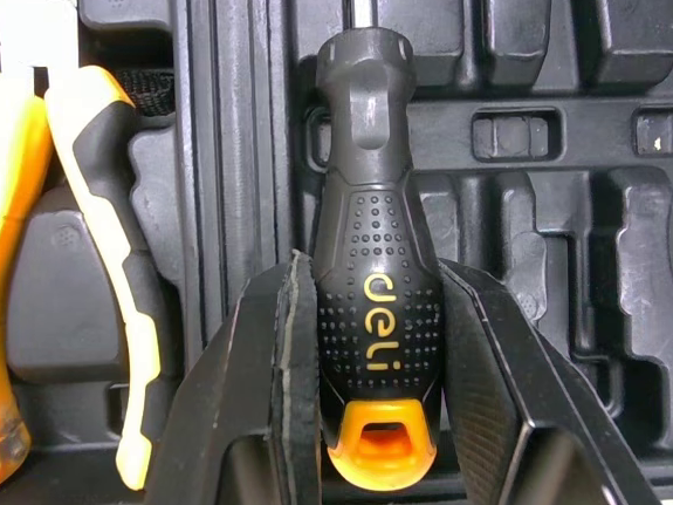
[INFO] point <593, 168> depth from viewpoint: 11.8 cm.
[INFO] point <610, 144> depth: 11.8 cm.
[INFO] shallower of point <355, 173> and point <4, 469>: Point <355, 173>.
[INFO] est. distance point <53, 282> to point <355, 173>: 7.5 cm.
